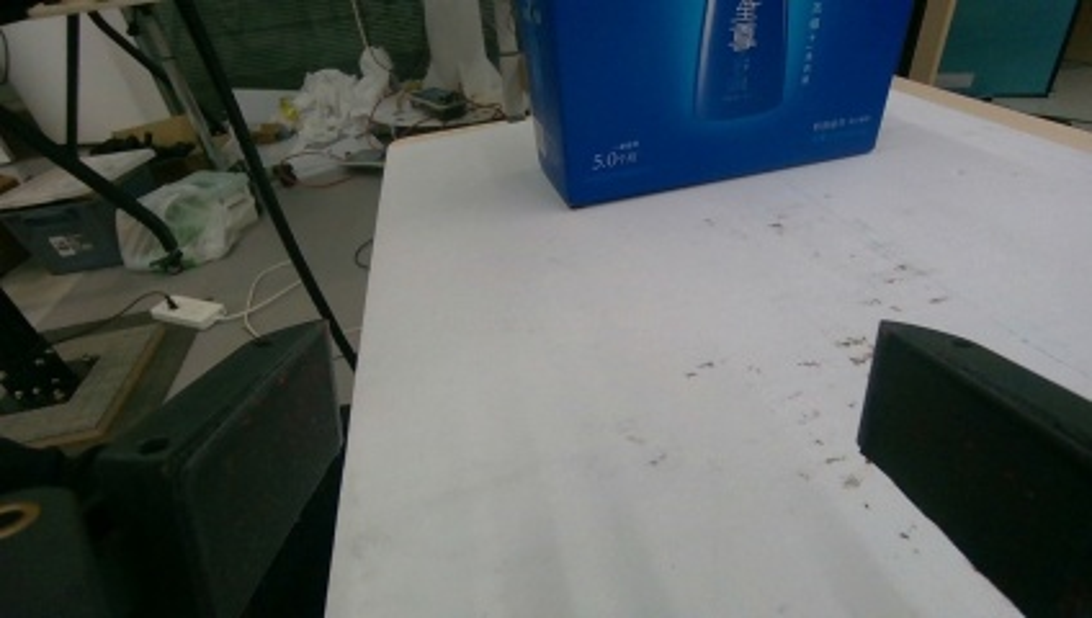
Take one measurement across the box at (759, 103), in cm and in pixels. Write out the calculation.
Actual span ≈ 25.5 cm
Edges: (534, 103), (884, 103)
Span in the image = 884 − 534 = 350 px
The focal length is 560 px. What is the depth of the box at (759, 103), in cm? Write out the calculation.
Distance from the camera = focal length × actual span ÷ span in the image = 560 × 25.5 ÷ 350 = 40.8 cm
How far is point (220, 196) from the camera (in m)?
2.06
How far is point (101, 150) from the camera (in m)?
2.47
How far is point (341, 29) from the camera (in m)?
2.93
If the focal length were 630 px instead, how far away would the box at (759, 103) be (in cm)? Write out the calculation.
Distance from the camera = focal length × actual span ÷ span in the image = 630 × 25.5 ÷ 350 = 45.9 cm
